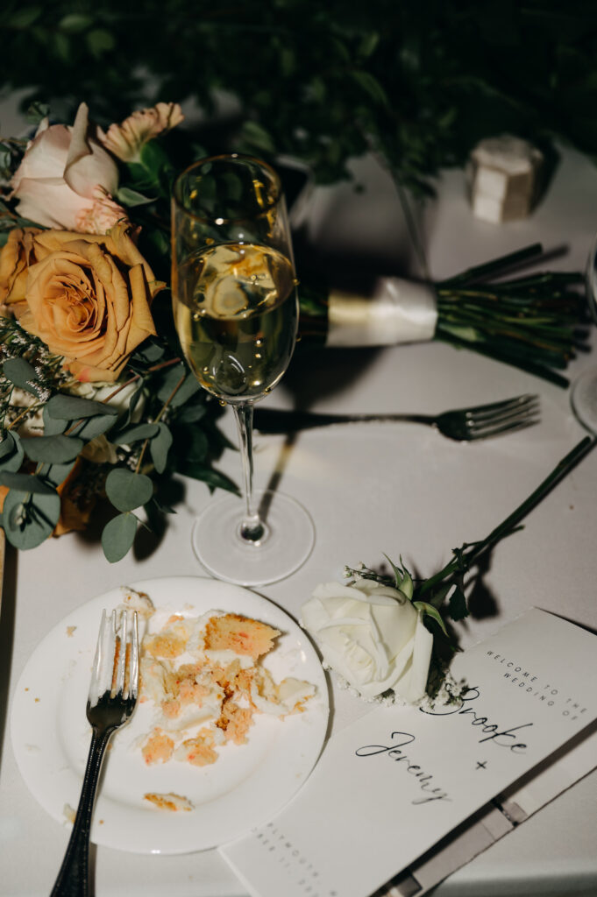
true distance the small white favor box at <504, 179> to the point at <388, 620>: 42.4 centimeters
which farther the point at <388, 620> vs the small white favor box: The small white favor box
the champagne flute at <239, 347> to the white satin ribbon wrap at <382, 314> straight line: 20.8 centimeters
farther target (the white satin ribbon wrap, the champagne flute at <239, 347>): The white satin ribbon wrap
the silver fork at <443, 422> z distance from camera: 63.9 centimeters
the white plate depth estimate: 48.4 centimeters
the point at <492, 621> depth (from camera): 54.1 centimeters
measured depth of the point at <261, 255>: 49.9 centimeters
